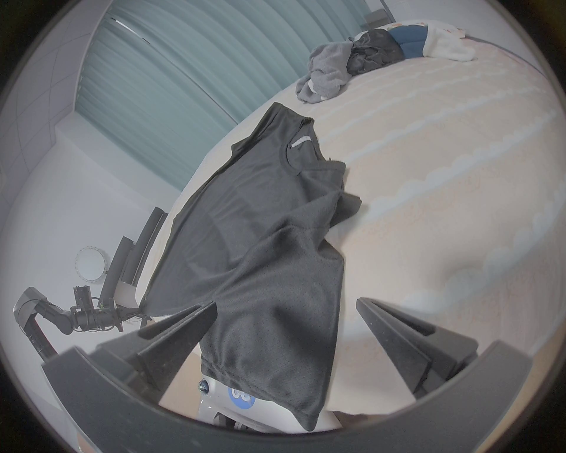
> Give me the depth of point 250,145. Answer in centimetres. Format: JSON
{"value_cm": 38.4}
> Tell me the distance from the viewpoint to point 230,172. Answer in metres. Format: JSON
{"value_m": 0.387}
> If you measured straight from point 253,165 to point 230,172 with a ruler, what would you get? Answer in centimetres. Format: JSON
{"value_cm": 11.1}
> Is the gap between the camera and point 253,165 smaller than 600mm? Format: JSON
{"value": true}
